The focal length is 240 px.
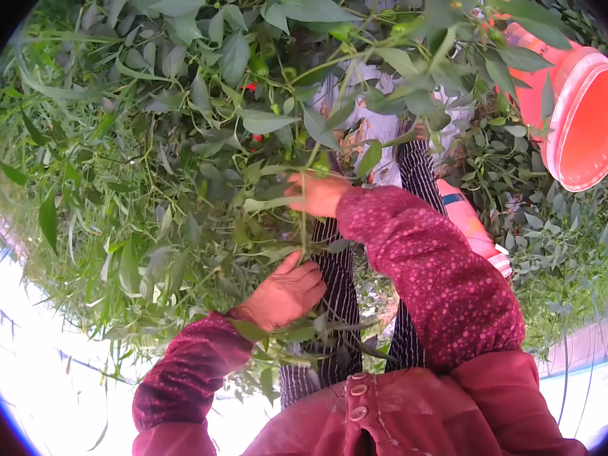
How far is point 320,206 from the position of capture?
12.59 inches

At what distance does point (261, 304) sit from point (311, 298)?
0.239 feet

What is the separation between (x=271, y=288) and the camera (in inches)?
12.63

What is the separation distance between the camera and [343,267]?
1.619 feet

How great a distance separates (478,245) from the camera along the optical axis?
1.675 feet

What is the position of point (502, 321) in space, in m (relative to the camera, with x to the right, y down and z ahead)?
(0.167, 0.079, 0.132)

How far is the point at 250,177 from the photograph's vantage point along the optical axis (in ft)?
1.210

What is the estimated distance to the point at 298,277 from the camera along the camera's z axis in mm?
329

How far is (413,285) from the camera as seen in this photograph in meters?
0.220

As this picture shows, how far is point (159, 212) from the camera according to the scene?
32.8cm

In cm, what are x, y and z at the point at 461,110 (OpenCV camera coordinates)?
(43.6, -33.0, 48.1)

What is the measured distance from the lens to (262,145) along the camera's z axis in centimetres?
40.3

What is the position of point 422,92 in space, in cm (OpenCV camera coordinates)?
(9.4, -10.9, 14.8)
